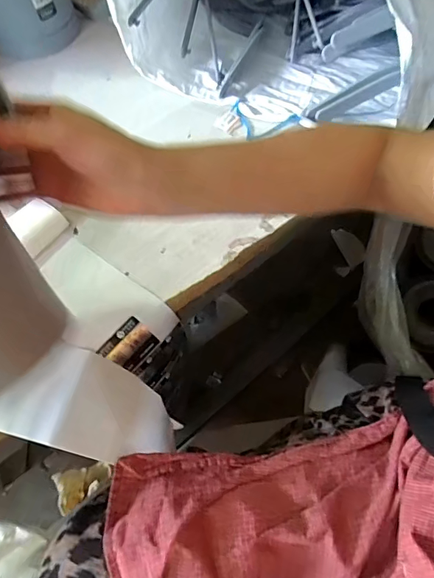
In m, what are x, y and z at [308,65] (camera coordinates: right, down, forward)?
(0.144, -0.349, 0.683)

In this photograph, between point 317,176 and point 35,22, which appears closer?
point 317,176

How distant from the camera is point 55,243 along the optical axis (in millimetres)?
536

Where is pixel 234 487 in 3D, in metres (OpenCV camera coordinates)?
(0.019, 0.193, 0.429)

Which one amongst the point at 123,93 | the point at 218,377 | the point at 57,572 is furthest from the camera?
the point at 218,377

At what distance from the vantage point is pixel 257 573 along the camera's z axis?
1.345ft

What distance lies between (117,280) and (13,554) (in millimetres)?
307

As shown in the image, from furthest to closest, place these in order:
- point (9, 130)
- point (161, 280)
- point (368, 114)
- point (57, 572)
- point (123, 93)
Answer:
point (123, 93) > point (368, 114) > point (161, 280) > point (57, 572) > point (9, 130)

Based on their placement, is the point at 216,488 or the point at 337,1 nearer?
the point at 216,488

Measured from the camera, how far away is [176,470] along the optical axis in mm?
449

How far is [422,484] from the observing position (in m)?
0.41

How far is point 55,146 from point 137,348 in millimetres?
253

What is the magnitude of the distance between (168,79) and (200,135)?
0.12 m

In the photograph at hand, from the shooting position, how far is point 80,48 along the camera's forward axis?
747mm

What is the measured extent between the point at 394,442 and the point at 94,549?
0.31 m

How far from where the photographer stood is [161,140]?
26.04 inches

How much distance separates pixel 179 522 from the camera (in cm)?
39.5

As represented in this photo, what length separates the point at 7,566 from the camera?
45.5 cm

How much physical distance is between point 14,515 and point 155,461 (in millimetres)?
610

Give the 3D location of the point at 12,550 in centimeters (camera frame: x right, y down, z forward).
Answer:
(-21.4, 27.4, 46.8)

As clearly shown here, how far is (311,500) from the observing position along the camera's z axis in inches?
17.05

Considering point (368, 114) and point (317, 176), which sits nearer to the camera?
point (317, 176)

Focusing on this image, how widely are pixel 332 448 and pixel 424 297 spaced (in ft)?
1.70
